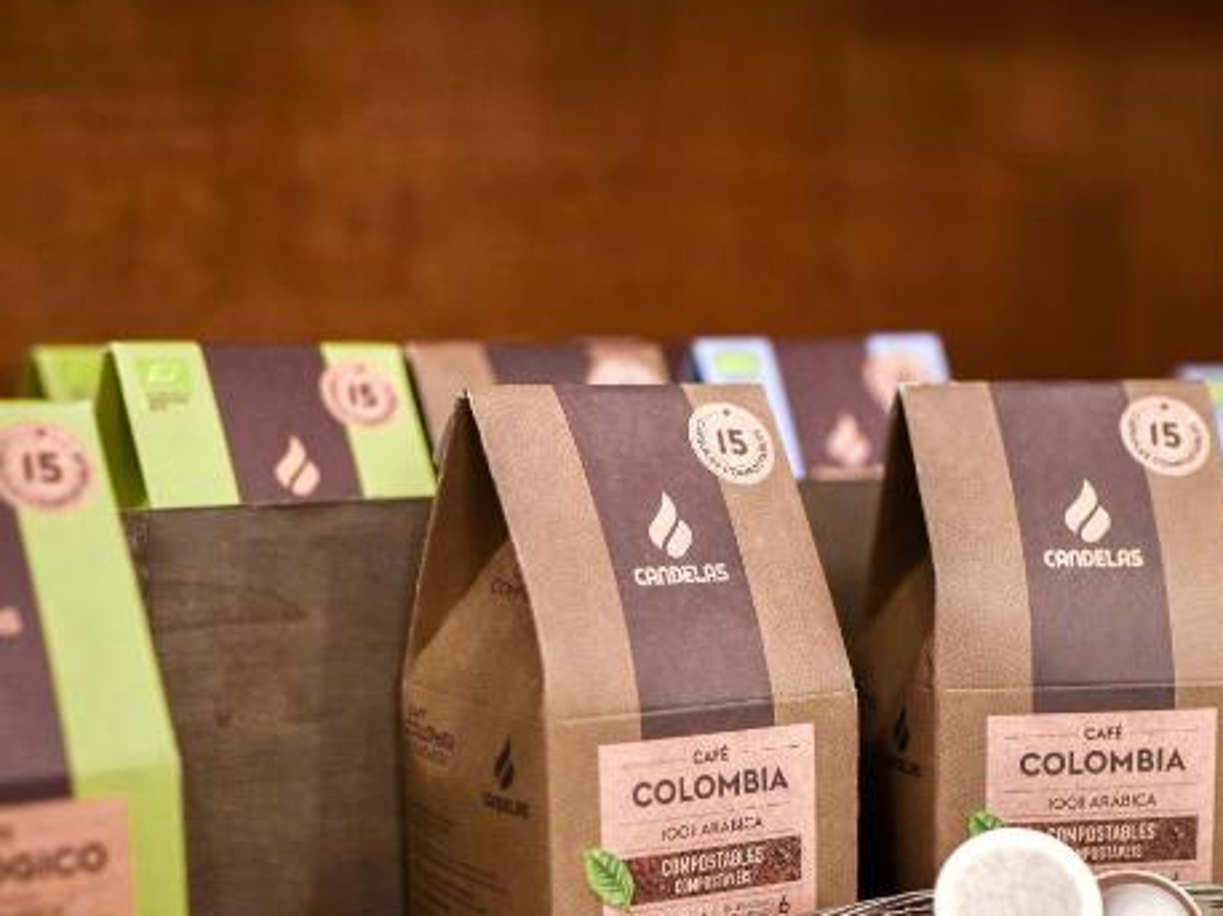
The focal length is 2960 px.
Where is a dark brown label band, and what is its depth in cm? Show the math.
Position in the image: (671, 562)
Edge pixels: (618, 388), (724, 727)
Size in pixels = √((724 - 618)² + (727 - 388)²) = 355 px
True size ≈ 7.4 cm
Depth = focal length · true size / size in pixels = 2960 · 7.4 / 355 = 61.7 cm
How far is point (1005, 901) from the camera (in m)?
0.610
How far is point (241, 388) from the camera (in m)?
0.690
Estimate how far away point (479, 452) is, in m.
0.616
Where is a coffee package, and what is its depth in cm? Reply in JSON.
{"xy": [618, 701], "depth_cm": 59.6}
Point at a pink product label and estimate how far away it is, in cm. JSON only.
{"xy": [698, 855], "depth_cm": 61.0}
